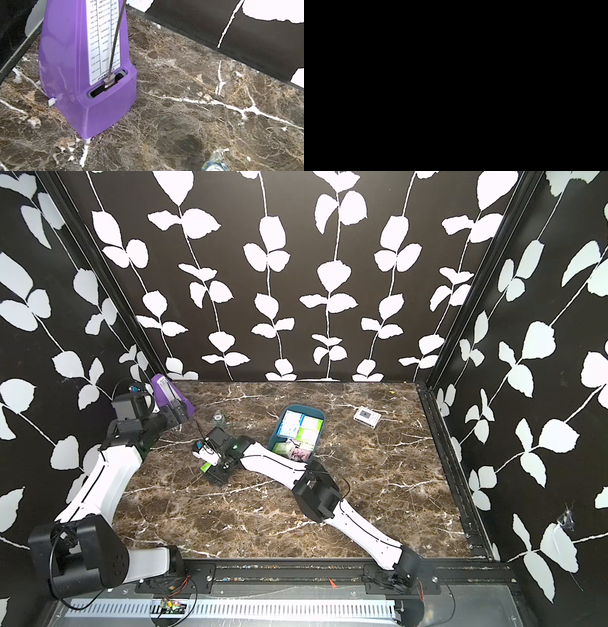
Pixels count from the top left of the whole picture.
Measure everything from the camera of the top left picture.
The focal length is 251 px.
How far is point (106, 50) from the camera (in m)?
0.25
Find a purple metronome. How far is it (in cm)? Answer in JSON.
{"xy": [86, 36], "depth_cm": 22.4}
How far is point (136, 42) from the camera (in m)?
0.42
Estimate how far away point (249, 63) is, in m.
0.47
